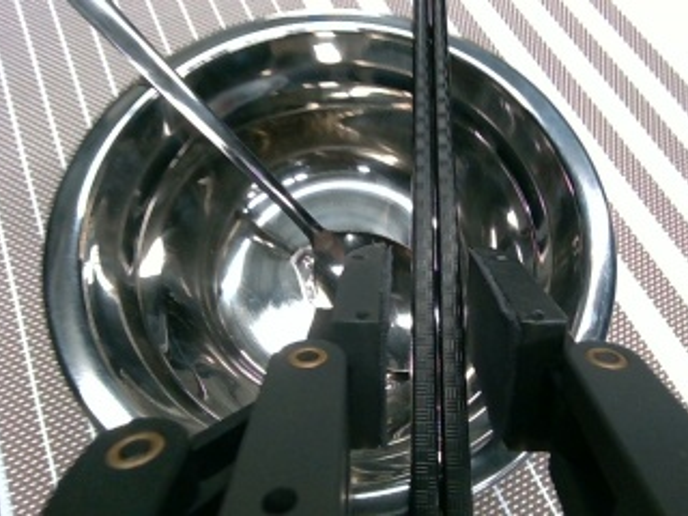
**Question:** which one closer to camera, the point at (364, 211) or the steel bowl at (149, 267)?
**Answer:** The steel bowl at (149, 267).

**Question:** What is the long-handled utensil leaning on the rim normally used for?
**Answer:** Scooping, stirring or eating food

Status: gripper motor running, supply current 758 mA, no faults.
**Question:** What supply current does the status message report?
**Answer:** 758 mA

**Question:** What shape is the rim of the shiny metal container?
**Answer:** The rim is round, like a circle.

**Question:** Does the gap between the lens and the spoon at (222, 134) exceed 27 centimetres? True or false?
**Answer:** False.

**Question:** Guess how far the point at (334, 155) is from the lens.
**Answer:** 16.5 centimetres.

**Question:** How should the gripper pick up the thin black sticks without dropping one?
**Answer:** Close the jaws gently around both sticks together and keep them parallel while lifting.

